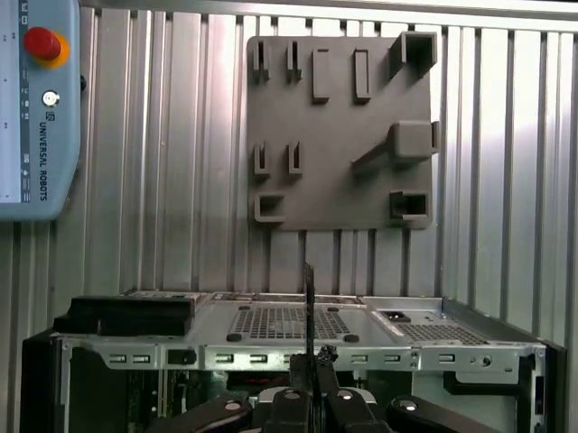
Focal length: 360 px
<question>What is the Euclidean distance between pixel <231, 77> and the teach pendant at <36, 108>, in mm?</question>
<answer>201 millimetres.</answer>
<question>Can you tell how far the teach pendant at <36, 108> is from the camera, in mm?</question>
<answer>356 millimetres.</answer>
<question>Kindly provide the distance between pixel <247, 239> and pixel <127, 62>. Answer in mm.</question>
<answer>238 millimetres.</answer>
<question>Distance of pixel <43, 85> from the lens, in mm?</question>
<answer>356 millimetres.</answer>
